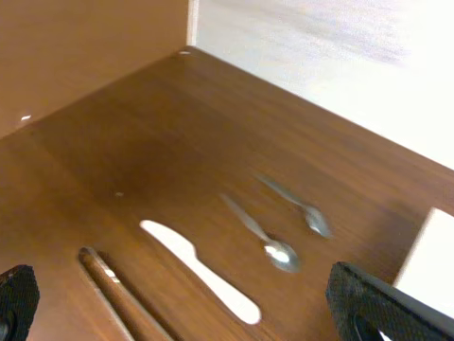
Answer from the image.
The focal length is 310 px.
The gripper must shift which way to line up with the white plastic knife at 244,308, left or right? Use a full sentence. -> Horizontally, the white plastic knife at 244,308 is offset from the gripper to the right.
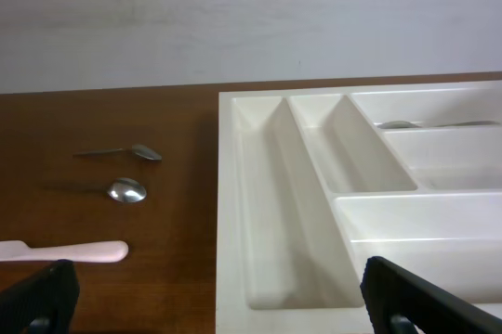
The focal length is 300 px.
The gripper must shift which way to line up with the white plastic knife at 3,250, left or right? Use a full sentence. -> Horizontally, the white plastic knife at 3,250 is offset from the gripper to the left.
